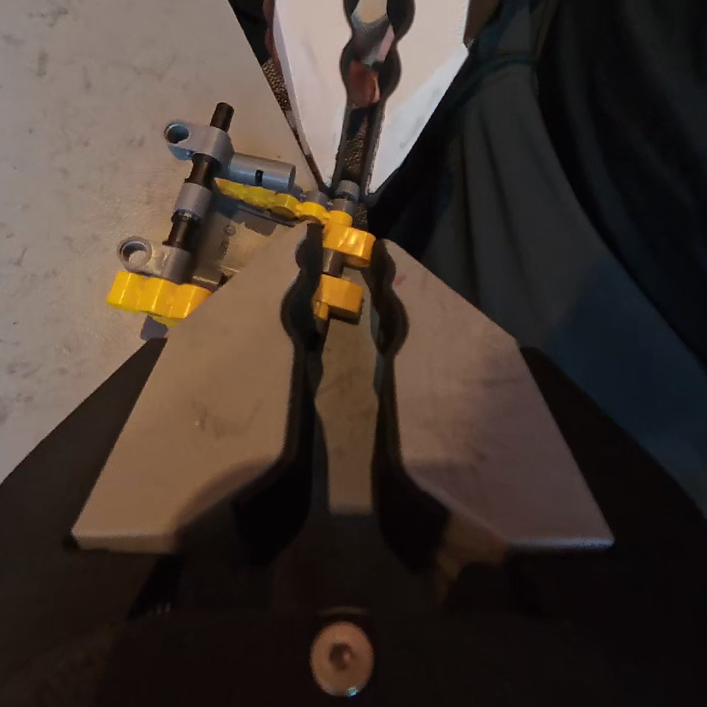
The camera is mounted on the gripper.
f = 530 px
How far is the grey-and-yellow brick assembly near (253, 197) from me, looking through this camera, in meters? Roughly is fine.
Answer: Approximately 0.14 meters
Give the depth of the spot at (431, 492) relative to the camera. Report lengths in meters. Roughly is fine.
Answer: Approximately 0.07 meters
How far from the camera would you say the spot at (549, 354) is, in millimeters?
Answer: Approximately 243 millimeters
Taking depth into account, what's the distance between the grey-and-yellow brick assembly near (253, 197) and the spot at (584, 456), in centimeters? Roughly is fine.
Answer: Approximately 11 centimeters
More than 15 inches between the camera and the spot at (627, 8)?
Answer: No
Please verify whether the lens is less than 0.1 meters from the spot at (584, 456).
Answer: Yes
